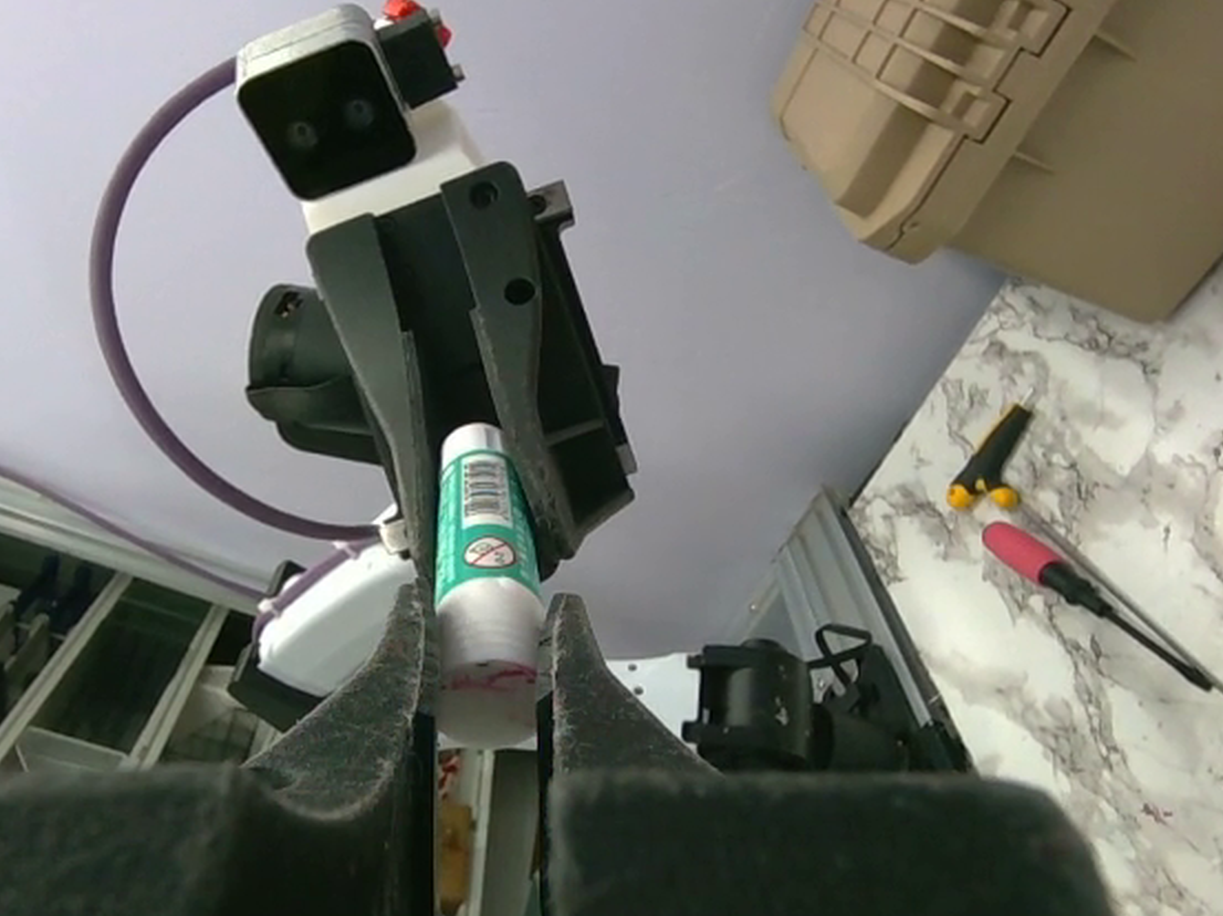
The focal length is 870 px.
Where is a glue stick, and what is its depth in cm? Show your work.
Location: (487, 576)
Edges: (436, 586), (538, 586)
Size in the image = 538 - 436 = 102 px
Real size ≈ 1.8 cm
Depth = focal length · real size / size in the image = 870 · 1.8 / 102 = 15.4 cm
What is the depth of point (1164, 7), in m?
0.375
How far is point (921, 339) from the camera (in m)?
0.711
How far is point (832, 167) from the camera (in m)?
0.444
